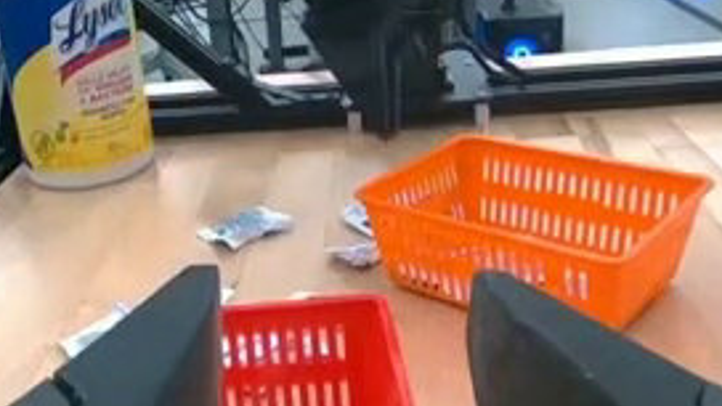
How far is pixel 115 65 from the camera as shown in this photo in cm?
70.0

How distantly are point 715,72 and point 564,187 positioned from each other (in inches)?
15.78

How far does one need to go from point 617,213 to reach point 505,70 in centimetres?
36.7

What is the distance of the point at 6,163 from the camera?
0.78 m

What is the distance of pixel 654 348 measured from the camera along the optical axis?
463 millimetres

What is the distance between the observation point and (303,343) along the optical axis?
38.5 centimetres

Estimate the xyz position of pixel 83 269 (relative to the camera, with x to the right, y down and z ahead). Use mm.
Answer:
(-196, 47, 589)

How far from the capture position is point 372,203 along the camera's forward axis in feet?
1.67

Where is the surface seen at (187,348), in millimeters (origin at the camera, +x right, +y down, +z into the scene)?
(-17, 14, 82)

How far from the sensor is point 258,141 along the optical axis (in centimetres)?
81.9

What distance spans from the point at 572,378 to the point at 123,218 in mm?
627

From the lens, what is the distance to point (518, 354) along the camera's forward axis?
0.296 ft

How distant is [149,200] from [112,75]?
109 mm

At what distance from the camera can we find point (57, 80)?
67.8 centimetres

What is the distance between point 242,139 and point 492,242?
41.9 centimetres

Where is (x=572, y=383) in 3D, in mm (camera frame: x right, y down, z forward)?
(18, 16, 79)

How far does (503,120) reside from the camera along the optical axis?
843 millimetres

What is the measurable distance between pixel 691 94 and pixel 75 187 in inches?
22.90
